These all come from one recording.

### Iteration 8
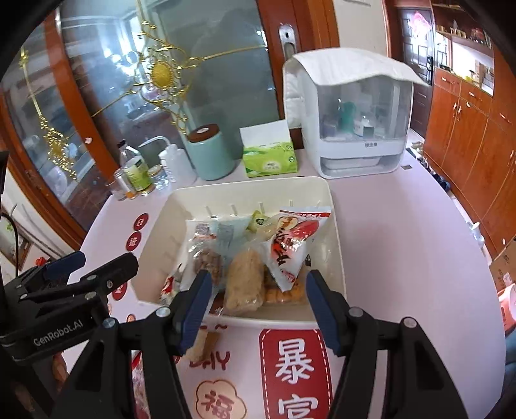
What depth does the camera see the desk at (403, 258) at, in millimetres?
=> 281 mm
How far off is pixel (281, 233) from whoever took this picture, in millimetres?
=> 249 mm

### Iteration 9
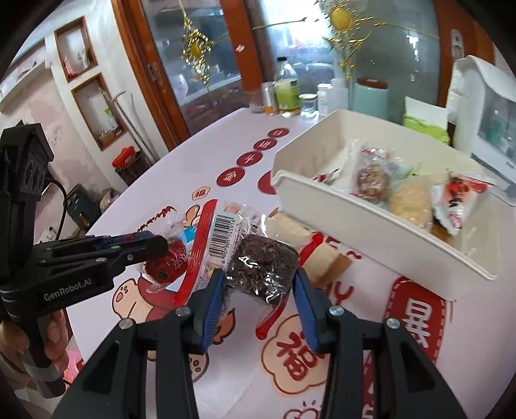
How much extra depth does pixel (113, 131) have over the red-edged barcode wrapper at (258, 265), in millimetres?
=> 1017 mm

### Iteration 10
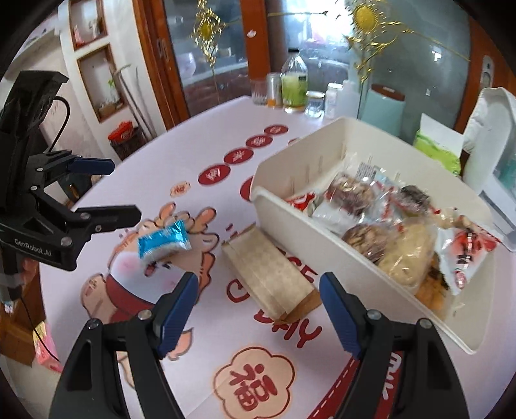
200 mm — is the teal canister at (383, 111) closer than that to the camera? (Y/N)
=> N
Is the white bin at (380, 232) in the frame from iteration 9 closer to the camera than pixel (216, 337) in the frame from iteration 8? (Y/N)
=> Y
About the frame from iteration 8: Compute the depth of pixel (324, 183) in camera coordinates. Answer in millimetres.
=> 312 mm
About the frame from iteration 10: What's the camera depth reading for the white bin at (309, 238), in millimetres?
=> 171 mm
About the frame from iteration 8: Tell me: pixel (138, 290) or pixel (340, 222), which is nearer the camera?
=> pixel (138, 290)
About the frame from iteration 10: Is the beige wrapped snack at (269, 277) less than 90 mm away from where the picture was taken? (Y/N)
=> N
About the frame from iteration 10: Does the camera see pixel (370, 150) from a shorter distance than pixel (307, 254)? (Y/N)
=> N
